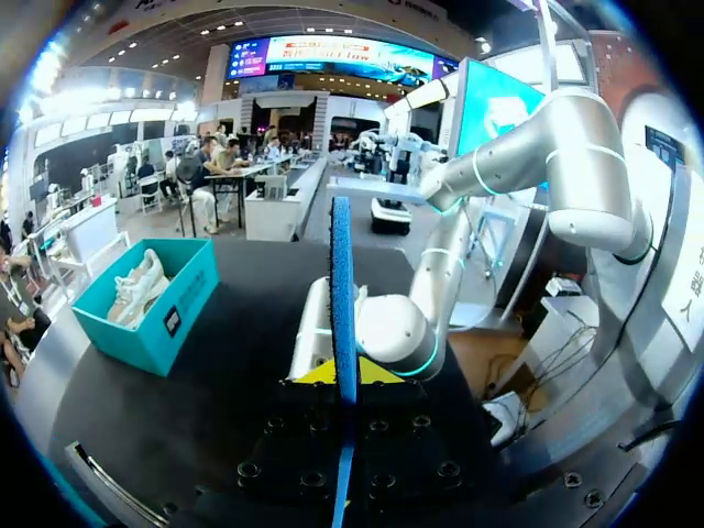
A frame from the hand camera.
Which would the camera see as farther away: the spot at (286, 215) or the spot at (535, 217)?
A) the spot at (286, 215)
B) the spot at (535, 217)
A
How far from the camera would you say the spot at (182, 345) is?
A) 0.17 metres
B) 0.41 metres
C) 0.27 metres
B
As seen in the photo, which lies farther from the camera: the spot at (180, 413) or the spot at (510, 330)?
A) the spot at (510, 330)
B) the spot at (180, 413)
A
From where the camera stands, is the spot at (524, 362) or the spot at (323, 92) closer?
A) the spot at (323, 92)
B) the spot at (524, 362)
B
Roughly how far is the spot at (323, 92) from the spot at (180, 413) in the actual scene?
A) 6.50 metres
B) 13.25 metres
A
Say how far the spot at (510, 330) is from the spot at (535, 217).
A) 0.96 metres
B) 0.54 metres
A
